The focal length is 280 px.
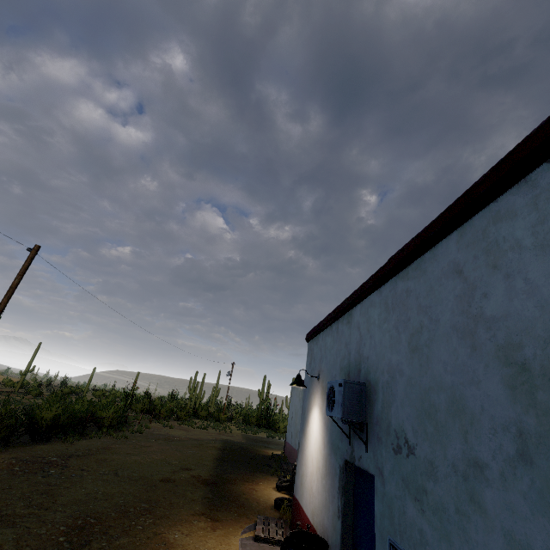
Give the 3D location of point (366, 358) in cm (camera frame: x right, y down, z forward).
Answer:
(150, 137, 449)

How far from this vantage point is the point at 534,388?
6.10 ft

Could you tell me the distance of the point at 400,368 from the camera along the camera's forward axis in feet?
11.4

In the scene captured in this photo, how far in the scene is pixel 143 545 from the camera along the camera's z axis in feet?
17.7

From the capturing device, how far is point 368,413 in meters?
4.09

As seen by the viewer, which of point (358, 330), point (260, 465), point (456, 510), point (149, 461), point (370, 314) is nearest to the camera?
point (456, 510)

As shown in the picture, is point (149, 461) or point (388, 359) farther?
point (149, 461)

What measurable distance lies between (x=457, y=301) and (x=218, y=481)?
433 inches

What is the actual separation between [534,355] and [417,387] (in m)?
1.39

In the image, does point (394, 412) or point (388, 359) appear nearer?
point (394, 412)

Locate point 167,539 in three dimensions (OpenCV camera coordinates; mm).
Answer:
(-2255, 5525, 5750)

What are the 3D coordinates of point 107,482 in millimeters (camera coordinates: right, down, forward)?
(-4967, 6167, 8172)

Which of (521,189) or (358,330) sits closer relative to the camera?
(521,189)

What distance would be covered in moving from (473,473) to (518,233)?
1950 mm

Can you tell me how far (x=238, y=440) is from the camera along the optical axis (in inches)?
882

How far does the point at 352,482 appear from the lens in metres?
4.51

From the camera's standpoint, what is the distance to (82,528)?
219 inches

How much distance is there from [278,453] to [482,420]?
18974mm

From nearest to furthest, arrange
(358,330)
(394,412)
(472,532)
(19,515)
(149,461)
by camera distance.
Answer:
(472,532) < (394,412) < (358,330) < (19,515) < (149,461)

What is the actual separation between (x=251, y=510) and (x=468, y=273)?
8866 millimetres

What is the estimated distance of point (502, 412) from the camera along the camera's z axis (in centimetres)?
205

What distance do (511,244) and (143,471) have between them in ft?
40.7

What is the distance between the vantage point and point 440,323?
2902 mm
